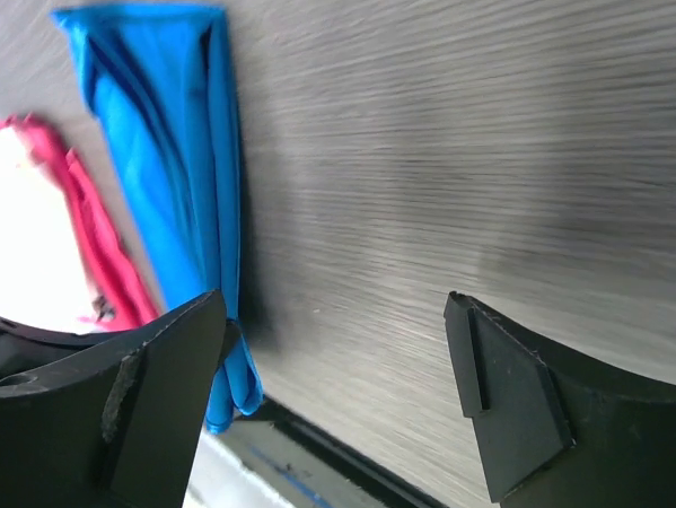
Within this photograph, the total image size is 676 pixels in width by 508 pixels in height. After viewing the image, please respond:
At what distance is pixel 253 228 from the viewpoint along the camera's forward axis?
10.15 inches

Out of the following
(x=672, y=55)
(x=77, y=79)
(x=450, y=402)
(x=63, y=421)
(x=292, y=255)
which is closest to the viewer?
(x=63, y=421)

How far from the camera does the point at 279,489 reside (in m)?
0.433

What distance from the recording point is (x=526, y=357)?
0.088m

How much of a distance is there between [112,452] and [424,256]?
125 mm

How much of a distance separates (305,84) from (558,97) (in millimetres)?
100

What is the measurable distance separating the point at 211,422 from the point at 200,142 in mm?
171

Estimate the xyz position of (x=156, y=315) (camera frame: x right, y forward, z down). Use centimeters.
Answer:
(-19.7, 48.2, 6.7)

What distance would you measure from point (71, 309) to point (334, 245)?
50.2 centimetres

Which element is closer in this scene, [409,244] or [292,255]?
[409,244]

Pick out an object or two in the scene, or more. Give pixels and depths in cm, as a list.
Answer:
- pink cloth (88,238): 46.9 cm
- napkin (173,148): 25.9 cm

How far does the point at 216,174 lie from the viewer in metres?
0.230

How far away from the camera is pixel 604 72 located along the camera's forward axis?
10.6 centimetres

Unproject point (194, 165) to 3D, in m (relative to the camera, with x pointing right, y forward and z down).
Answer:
(-0.074, 0.229, -0.046)

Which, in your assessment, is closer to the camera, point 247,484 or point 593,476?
point 593,476

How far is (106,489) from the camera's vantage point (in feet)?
0.258

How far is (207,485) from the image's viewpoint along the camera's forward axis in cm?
67.7

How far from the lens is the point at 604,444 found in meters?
0.062
